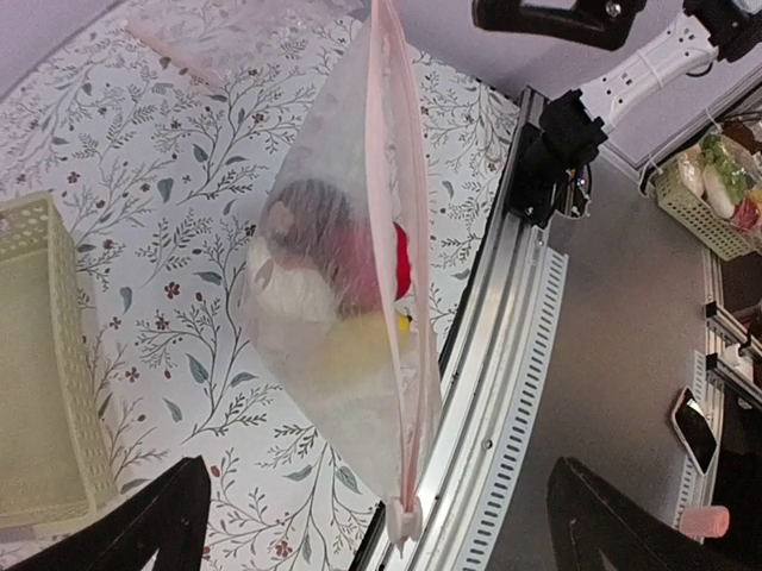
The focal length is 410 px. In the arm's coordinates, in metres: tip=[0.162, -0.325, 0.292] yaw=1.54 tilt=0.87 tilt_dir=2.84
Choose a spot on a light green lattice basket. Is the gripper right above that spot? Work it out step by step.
Light green lattice basket: at (56, 478)
Going straight down, the gripper lands at: (286, 447)
Offset right in the picture ≈ -0.226 m
Offset up in the picture ≈ -0.060 m
Picture right, in the arm's axes = (cos(yaw), sin(yaw)) = (cos(1.54), sin(1.54)) = (0.031, 1.000)
Picture up, in the arm's axes = (-sin(yaw), cos(yaw)) = (-1.000, 0.031)
Move = offset right * picture right + offset up * picture up = -0.226 * (0.031, 1.000) + (-0.060) * (-1.000, 0.031) = (0.053, -0.228) m
Target = tip + move = (0.162, -0.325) + (0.053, -0.228) = (0.215, -0.553) m
Distance to move = sqrt(0.053^2 + (-0.228)^2) = 0.234 m
Lined up (within 0.02 m)? 0.234 >= 0.02, so no
